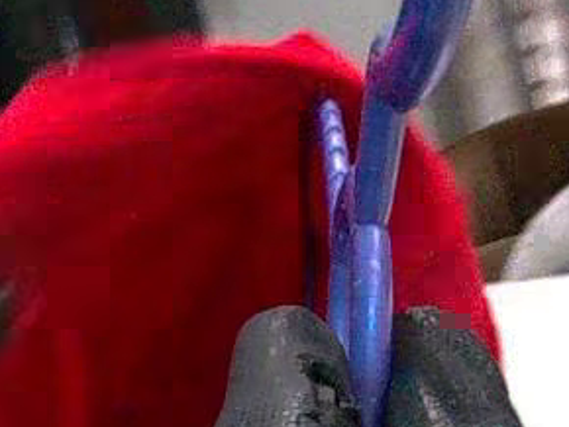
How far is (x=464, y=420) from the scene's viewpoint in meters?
0.069

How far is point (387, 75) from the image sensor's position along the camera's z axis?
76 mm

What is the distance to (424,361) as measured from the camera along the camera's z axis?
78mm

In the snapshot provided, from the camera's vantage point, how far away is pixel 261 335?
8.3 centimetres

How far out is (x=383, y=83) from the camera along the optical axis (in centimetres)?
7.7

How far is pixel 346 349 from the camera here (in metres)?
0.089

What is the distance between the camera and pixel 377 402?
7.9 centimetres

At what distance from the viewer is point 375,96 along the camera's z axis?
78mm
